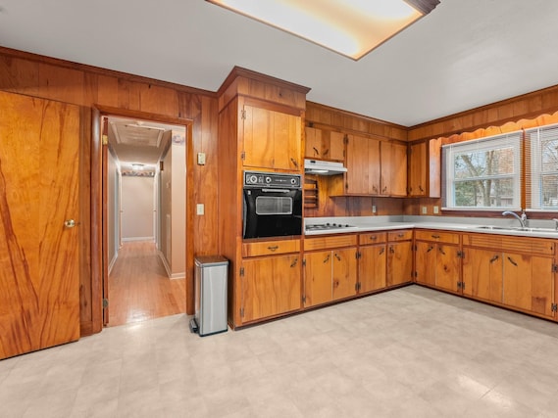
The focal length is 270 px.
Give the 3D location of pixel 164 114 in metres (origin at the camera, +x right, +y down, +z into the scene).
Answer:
(-1.21, -1.02, 2.95)

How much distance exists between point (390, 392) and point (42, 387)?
232 cm

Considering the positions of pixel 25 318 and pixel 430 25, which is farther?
pixel 25 318

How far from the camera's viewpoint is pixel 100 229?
2762mm

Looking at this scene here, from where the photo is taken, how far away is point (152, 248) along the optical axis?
26.3 feet

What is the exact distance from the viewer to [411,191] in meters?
4.51

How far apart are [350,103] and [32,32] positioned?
3135 millimetres

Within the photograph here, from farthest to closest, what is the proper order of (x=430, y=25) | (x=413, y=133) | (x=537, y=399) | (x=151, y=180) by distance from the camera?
(x=151, y=180), (x=413, y=133), (x=430, y=25), (x=537, y=399)

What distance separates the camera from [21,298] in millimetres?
2294

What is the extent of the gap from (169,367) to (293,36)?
271cm

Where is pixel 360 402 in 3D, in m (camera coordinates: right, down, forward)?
(0.50, 1.19, 1.65)

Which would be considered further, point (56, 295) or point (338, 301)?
point (338, 301)

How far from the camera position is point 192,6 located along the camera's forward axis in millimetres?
1807

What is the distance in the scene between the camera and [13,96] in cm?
225

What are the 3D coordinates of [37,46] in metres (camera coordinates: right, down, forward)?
(-2.00, -1.36, 2.34)

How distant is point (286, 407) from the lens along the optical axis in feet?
5.35

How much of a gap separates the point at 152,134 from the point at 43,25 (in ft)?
10.9

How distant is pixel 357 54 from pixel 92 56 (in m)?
2.31

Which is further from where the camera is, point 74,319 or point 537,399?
point 74,319

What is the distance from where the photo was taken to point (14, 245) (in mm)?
2268

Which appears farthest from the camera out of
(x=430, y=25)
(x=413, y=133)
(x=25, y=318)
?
(x=413, y=133)

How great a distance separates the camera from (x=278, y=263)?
2847mm

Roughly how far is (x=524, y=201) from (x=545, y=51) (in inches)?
74.9
